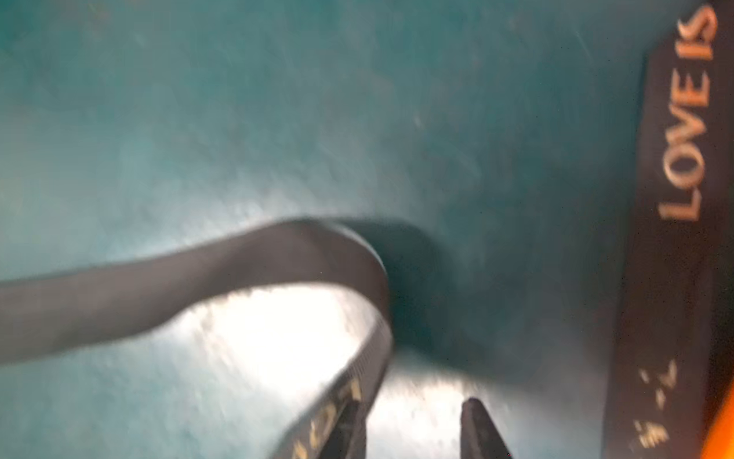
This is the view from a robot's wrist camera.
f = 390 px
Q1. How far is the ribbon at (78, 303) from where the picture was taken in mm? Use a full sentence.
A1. The depth of the ribbon at (78, 303) is 142 mm.

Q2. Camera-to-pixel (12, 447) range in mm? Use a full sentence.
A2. In camera coordinates, pixel (12, 447) has a depth of 155 mm.

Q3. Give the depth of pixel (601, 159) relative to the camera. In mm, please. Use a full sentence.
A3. Pixel (601, 159) has a depth from the camera of 109 mm.

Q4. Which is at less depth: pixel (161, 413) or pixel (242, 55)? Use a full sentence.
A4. Between pixel (161, 413) and pixel (242, 55), the lens is nearest to pixel (242, 55).

